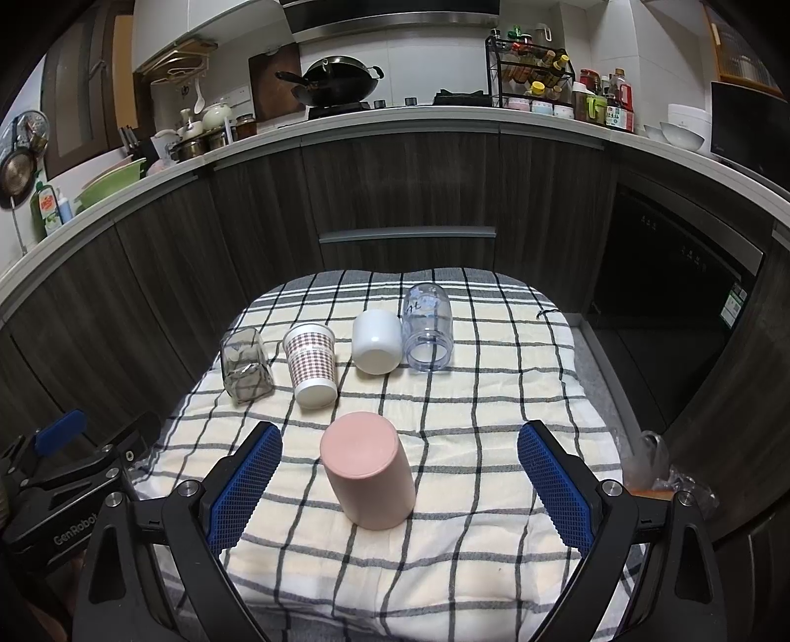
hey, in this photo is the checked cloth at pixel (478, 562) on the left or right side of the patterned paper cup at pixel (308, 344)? right
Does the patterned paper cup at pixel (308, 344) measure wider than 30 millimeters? yes
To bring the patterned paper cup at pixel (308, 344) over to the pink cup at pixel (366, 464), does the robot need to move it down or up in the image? down
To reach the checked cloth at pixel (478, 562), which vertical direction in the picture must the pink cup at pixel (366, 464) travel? down
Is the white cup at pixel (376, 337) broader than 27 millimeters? yes
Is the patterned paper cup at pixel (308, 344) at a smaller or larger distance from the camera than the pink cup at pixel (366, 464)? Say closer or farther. farther
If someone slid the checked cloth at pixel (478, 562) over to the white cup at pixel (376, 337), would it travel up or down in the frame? up
